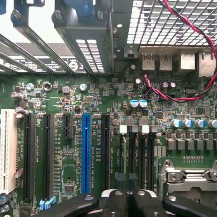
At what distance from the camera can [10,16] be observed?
0.091m

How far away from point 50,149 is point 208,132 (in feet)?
0.571

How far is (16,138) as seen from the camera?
197 millimetres

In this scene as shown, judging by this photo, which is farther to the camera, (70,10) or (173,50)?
(173,50)

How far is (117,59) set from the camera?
187 mm

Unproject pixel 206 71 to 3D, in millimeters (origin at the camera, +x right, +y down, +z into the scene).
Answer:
(93, -36, 164)

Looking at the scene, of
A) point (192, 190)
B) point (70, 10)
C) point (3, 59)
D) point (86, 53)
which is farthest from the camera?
point (192, 190)

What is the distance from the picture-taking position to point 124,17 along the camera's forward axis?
11.4 cm

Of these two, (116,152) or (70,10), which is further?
(116,152)

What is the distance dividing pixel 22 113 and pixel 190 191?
19.9 centimetres

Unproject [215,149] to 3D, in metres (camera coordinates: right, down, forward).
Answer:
(0.116, 0.044, 0.185)

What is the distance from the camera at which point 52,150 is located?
196mm

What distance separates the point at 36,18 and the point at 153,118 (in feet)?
0.474

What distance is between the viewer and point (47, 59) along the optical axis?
19.7 centimetres

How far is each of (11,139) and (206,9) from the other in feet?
0.671

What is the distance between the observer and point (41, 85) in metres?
0.201

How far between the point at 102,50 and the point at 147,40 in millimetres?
53

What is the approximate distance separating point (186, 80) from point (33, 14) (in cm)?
16.2

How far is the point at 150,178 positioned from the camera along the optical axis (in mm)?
191

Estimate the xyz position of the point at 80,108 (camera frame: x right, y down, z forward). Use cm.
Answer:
(-3.1, 0.0, 19.7)

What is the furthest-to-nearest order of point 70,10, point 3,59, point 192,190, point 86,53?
point 192,190, point 3,59, point 86,53, point 70,10

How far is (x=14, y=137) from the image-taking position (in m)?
0.194

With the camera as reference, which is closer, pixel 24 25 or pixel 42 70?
pixel 24 25
